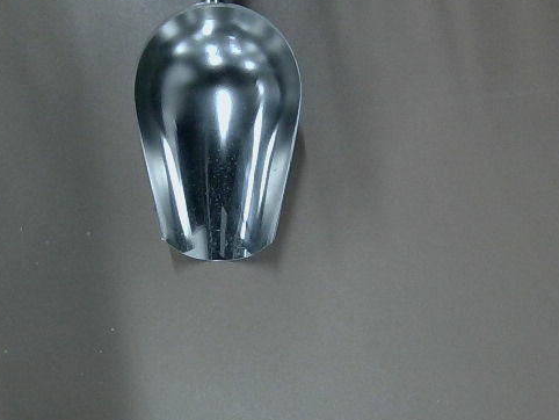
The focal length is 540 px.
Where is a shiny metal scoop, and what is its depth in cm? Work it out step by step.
Location: (217, 87)
Endpoints: (139, 125), (297, 125)
Apparent size = 297 - 139 = 158 px
True size ≈ 9.2 cm
Distance = focal length × true size / apparent size = 540 × 9.2 / 158 = 31.4 cm
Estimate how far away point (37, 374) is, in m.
0.35
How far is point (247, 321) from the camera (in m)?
0.35
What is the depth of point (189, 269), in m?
0.35
